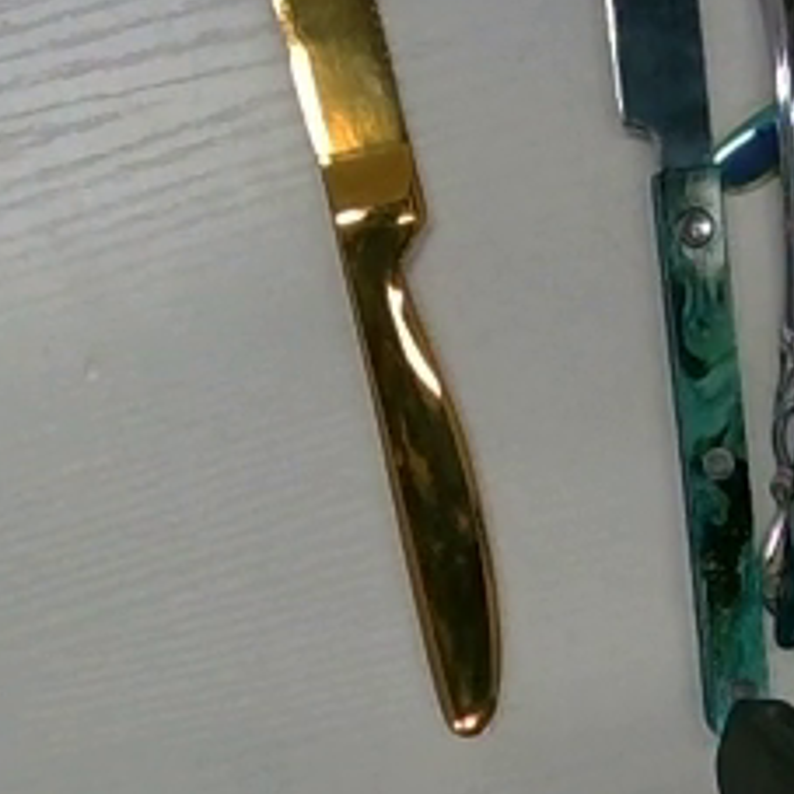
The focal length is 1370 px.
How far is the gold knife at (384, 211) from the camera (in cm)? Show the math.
Actual size ≈ 1.8 cm
Edges: (332, 224), (421, 202)
Apparent size = √((421 - 332)² + (224 - 202)²) = 92 px
Depth = focal length · actual size / apparent size = 1370 · 1.8 / 92 = 26.8 cm
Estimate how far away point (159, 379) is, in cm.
27.2
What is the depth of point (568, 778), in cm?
28.2
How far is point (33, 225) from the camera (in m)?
0.268
